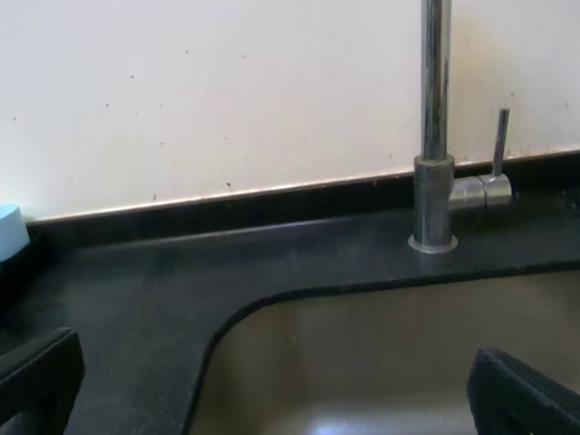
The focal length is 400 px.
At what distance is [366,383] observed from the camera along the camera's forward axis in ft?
1.375

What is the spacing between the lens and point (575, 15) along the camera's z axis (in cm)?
41.3

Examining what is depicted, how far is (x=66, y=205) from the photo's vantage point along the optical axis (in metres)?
0.513

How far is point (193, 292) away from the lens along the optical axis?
1.317ft

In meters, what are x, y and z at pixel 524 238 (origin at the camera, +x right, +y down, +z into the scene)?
(0.232, 0.021, 0.404)

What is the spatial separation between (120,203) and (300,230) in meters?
0.237

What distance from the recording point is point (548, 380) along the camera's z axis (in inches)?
3.18

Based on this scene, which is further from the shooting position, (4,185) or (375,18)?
(4,185)

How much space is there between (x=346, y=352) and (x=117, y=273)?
0.892 feet

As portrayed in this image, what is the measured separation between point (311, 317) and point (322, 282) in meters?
0.035

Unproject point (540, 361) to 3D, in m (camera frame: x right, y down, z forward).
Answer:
(0.249, 0.143, 0.403)

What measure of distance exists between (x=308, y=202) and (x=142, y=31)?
26.3 centimetres

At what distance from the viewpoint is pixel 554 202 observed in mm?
458

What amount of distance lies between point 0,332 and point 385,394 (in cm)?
39.8

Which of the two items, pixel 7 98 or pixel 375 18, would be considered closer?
pixel 375 18

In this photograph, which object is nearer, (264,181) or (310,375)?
(310,375)

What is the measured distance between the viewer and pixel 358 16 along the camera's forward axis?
0.414 meters

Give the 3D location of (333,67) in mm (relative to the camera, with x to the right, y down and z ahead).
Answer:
(47, -162, 436)

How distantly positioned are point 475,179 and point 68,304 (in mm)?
434

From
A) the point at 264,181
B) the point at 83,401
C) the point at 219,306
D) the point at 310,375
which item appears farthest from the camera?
the point at 264,181

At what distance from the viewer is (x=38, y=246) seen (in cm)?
49.1

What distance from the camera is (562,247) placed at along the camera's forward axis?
384mm

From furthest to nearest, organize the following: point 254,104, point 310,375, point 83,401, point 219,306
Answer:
1. point 254,104
2. point 310,375
3. point 219,306
4. point 83,401
